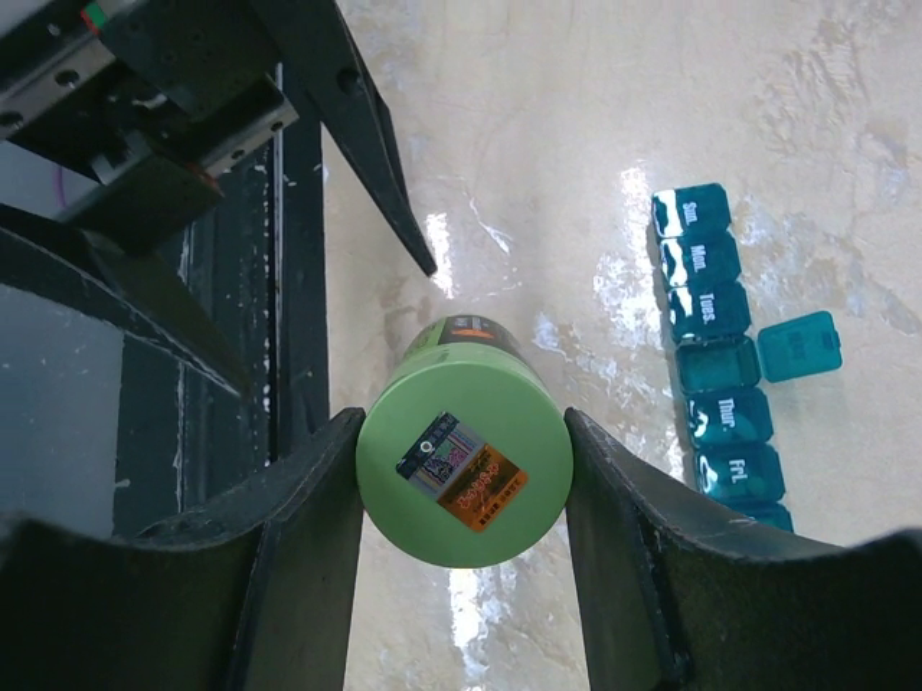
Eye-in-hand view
More than 7 cm wide: is that true of the lid at (801,346)?
1) Yes 2) No
2) No
What is the true length of the lid at (801,346), not its size in pixels?
1) 1.7 cm 2) 2.5 cm 3) 1.1 cm 4) 3.9 cm
4) 3.9 cm
